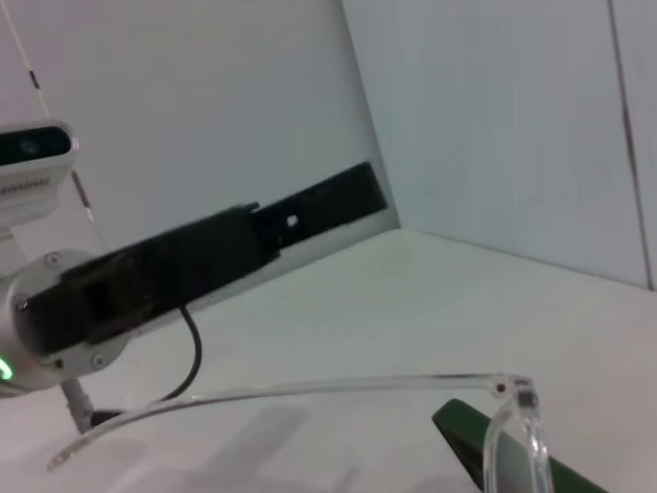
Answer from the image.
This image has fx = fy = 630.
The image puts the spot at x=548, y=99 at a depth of 0.554 m.
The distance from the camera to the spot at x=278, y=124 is 0.788 m.
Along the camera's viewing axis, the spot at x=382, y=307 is 0.662 m out.
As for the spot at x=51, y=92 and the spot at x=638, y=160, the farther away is the spot at x=51, y=92.
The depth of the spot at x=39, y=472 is 0.538 m.
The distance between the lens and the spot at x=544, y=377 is 0.470 m.
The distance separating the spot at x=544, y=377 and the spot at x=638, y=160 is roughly 0.184 m.
